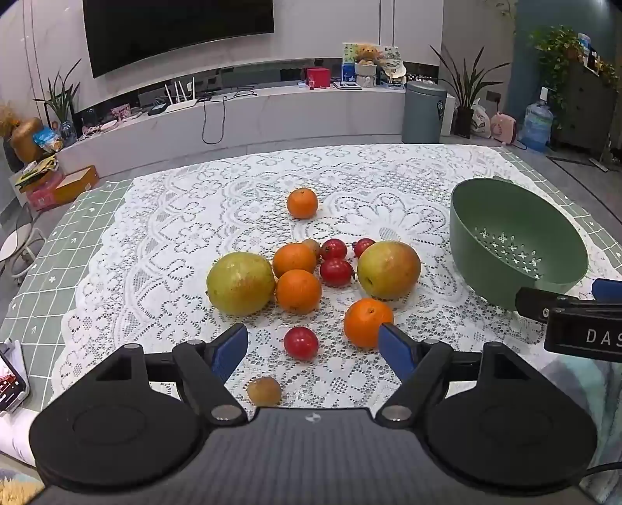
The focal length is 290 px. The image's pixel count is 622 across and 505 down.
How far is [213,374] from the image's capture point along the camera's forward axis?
0.250ft

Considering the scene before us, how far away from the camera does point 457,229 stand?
27.2 centimetres

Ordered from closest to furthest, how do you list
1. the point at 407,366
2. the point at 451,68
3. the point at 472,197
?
the point at 407,366 < the point at 472,197 < the point at 451,68

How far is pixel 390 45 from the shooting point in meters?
1.533

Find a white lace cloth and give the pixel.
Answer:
[233,186]

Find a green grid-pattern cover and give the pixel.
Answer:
(46, 272)

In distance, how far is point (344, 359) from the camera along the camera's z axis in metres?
0.256

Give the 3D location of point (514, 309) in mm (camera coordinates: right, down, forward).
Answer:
(209, 52, 245)

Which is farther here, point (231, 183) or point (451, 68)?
point (451, 68)

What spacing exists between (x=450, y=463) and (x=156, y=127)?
1900 millimetres

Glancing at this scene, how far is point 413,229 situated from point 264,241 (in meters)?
0.206

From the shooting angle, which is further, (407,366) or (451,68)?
(451,68)

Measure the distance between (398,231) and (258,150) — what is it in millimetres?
1425

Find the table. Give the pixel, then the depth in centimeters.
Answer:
(97,217), 45.4 centimeters

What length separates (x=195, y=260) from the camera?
356 mm

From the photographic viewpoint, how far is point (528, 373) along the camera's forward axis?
0.064 metres

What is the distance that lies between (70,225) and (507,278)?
725mm

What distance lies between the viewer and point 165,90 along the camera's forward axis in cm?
147.8

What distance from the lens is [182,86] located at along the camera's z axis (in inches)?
58.10

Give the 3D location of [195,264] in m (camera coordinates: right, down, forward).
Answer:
(-0.149, 0.006, 0.349)

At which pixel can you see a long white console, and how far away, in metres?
(241,116), 1.521 metres
